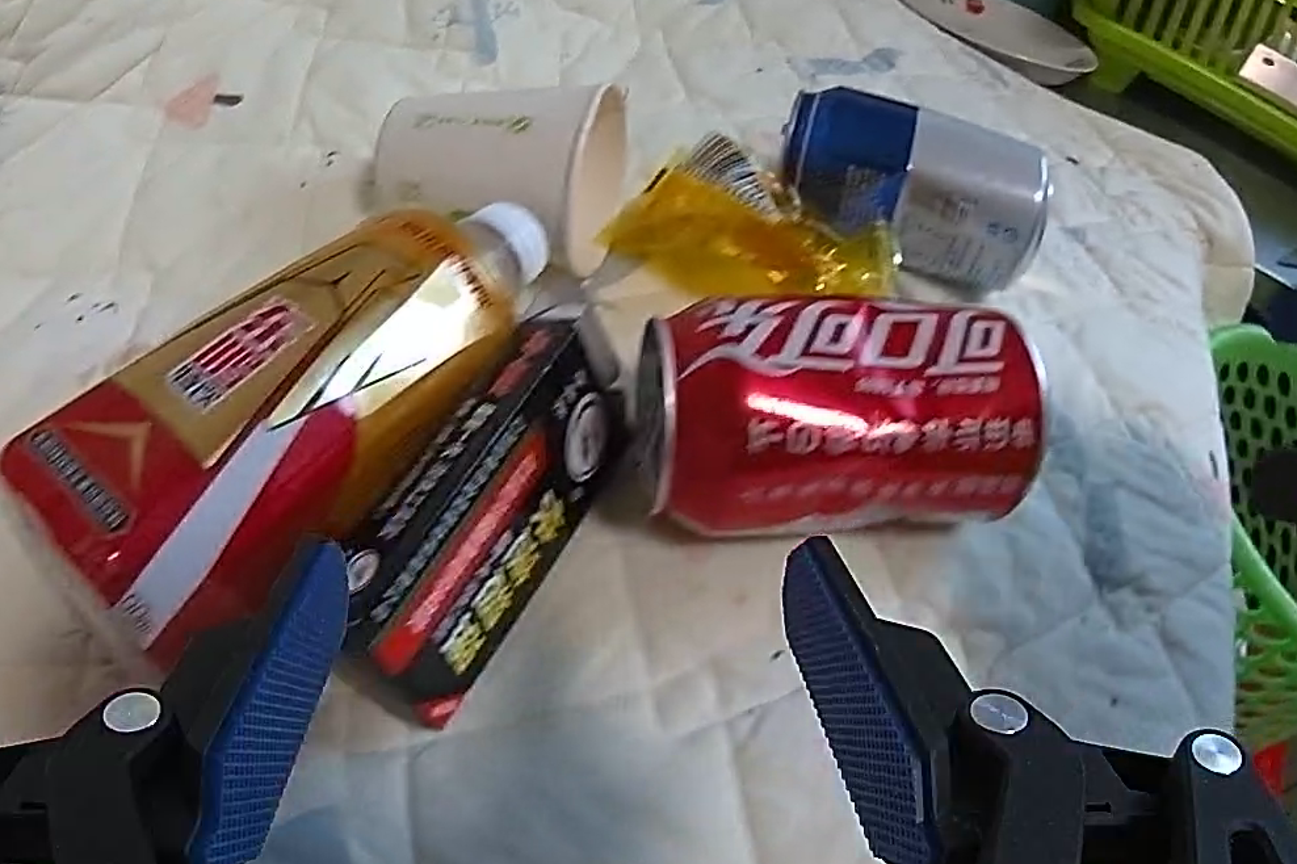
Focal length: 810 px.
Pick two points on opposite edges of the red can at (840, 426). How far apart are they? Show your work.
Actual size ≈ 6.2 cm
Endpoints: (837, 297), (844, 529)
Apparent size = √((844 - 837)² + (529 - 297)²) = 232 px
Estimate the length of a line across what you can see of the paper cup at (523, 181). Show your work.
Actual size ≈ 10.0 cm
Endpoints: (374, 181), (624, 181)
Apparent size = 624 - 374 = 250 px
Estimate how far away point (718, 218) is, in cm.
27.6
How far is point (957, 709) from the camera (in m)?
0.07
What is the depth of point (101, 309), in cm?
26.6
